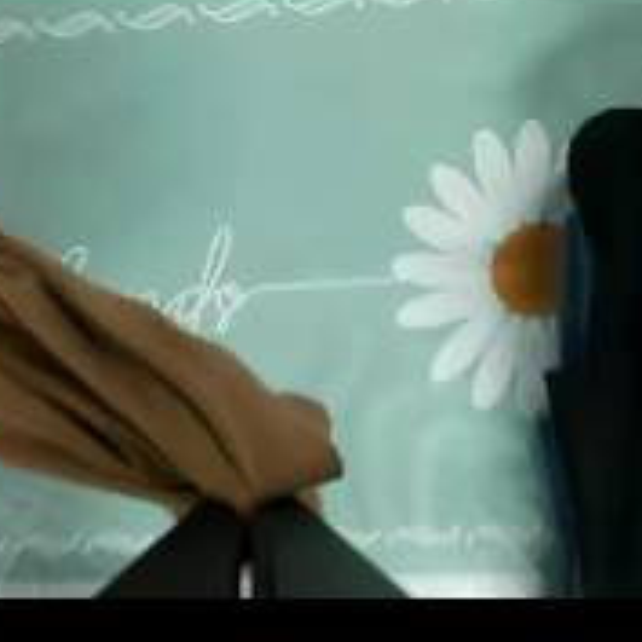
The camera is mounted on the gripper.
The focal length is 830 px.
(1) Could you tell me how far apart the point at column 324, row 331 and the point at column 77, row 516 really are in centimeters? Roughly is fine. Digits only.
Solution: 16
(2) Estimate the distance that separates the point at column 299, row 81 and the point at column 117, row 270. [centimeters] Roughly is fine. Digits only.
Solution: 12
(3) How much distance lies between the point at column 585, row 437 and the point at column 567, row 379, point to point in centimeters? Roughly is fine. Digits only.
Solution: 3
